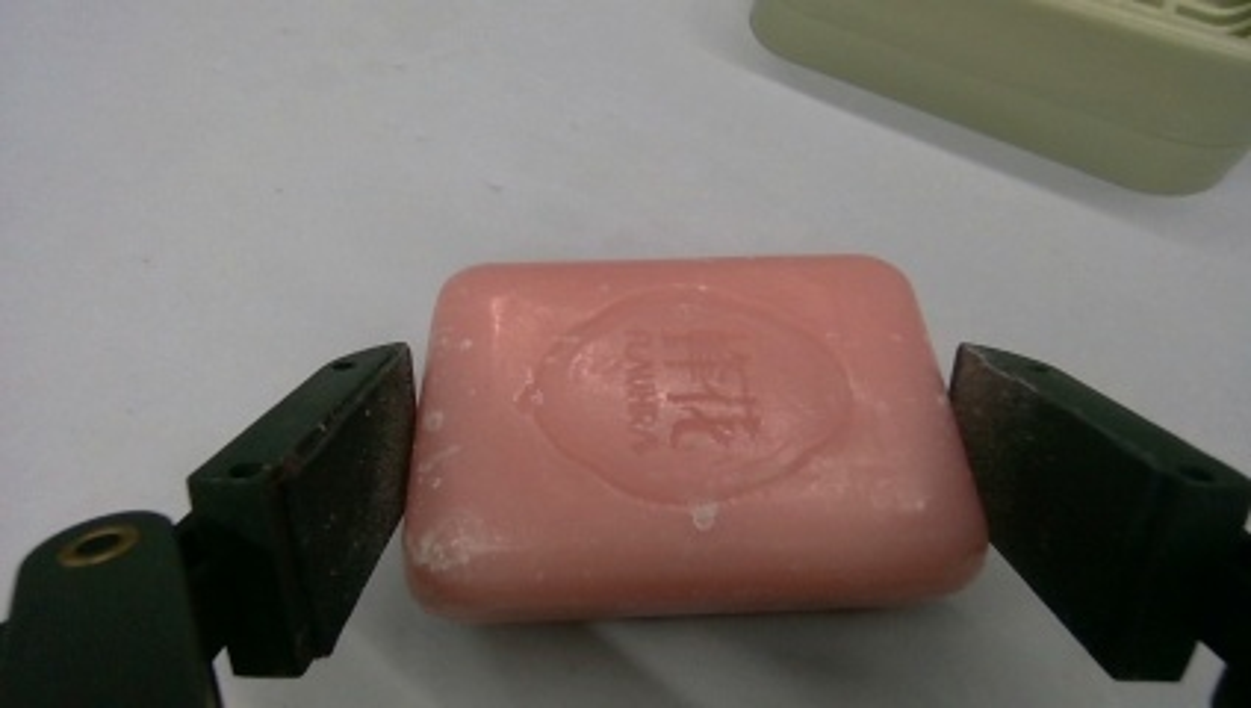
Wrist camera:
What would you say the width of the pink soap bar at (691,452) is? A rough figure will do. Tell me briefly.
Answer: The pink soap bar at (691,452): about 5 centimetres.
The pink soap bar at (691,452) or the pale green soap dish at (1104,81): which one is farther away from the camera? Tell me briefly.
Answer: I'd go with the pale green soap dish.
